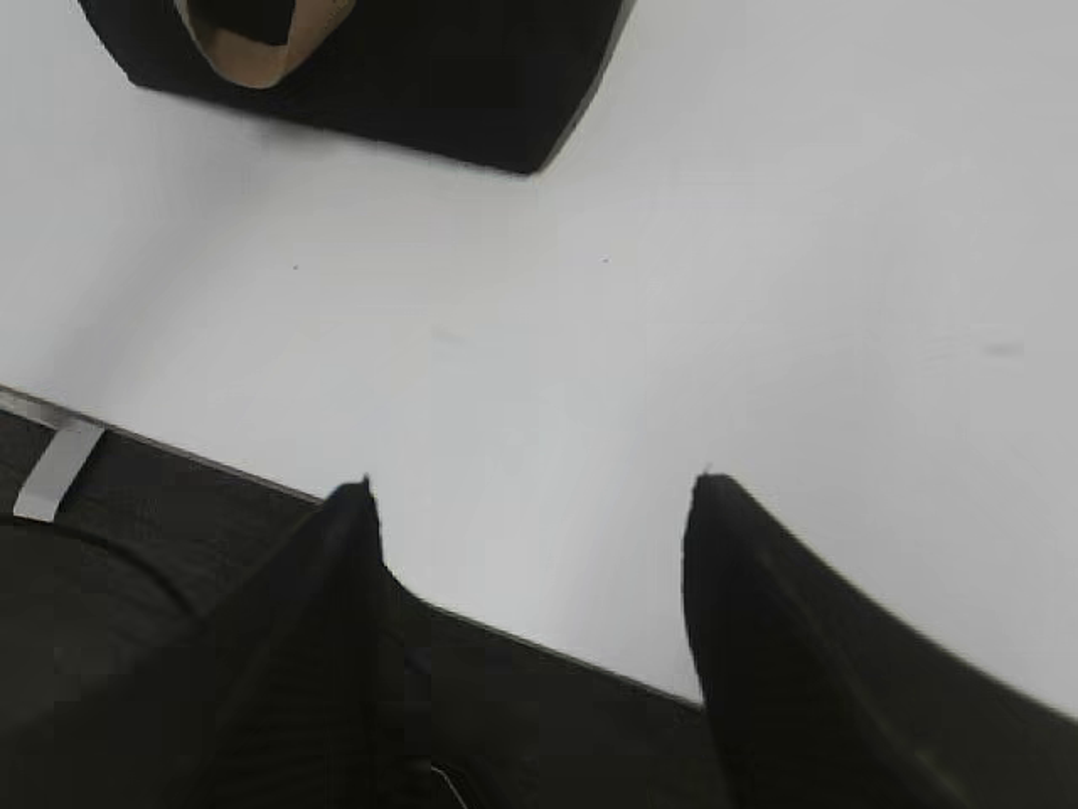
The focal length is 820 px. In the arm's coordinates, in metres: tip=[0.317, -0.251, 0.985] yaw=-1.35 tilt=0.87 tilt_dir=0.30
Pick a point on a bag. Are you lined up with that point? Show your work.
Bag: at (438, 78)
Where the gripper would land if lowered vertically: (577, 678)
Error right in the picture ≈ -0.051 m
Error up in the picture ≈ 0.248 m
Picture right, in the arm's axes = (cos(yaw), sin(yaw)) = (cos(-1.35), sin(-1.35)) = (0.219, -0.976)
Picture up, in the arm's axes = (-sin(yaw), cos(yaw)) = (0.976, 0.219)
Move = error right · picture right + error up · picture up = -0.051 · (0.219, -0.976) + 0.248 · (0.976, 0.219) = (0.231, 0.104) m
Goal = tip + move = (0.317, -0.251) + (0.231, 0.104) = (0.548, -0.147) m
Length of the move = √(0.231² + 0.104²) = 0.253 m
Lined up (within 0.02 m)? 0.253 ≥ 0.02, so no
